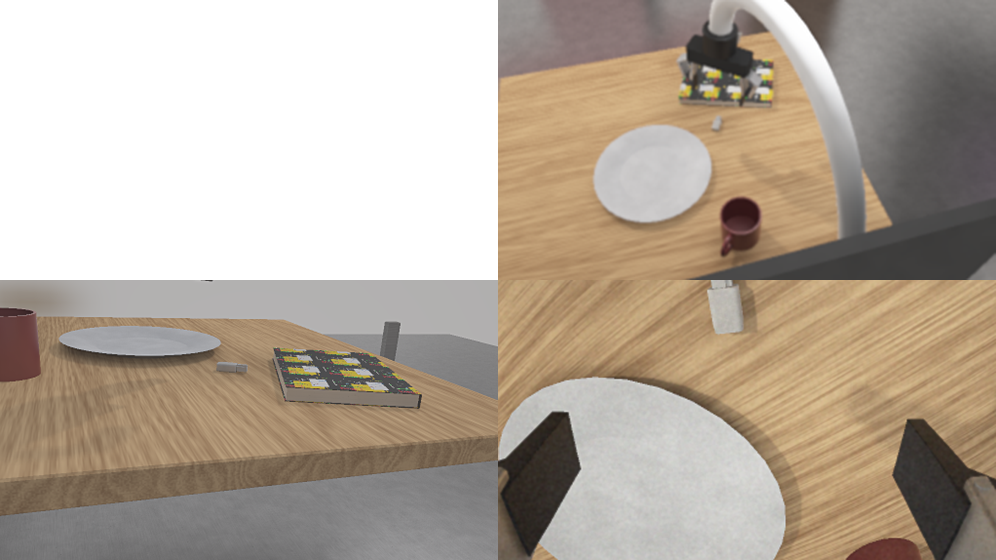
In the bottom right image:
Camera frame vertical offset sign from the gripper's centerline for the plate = Down.
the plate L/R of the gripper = Left.
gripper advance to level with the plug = 12 centimeters.
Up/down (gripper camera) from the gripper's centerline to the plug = Up.
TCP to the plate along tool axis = 13 centimeters.
